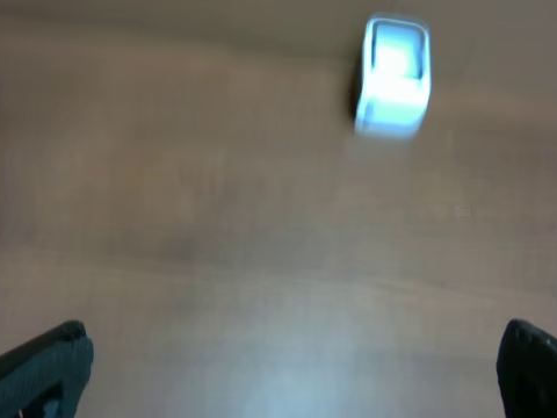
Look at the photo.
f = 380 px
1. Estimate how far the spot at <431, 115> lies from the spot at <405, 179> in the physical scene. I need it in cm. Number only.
15.0
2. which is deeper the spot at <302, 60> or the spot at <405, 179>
spot at <302, 60>
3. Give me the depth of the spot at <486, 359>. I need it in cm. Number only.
35.4
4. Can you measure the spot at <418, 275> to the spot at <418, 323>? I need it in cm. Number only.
5.3
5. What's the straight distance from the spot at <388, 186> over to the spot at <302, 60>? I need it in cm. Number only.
26.6
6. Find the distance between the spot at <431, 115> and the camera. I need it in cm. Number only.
56.4
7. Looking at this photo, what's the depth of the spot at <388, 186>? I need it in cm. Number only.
46.7
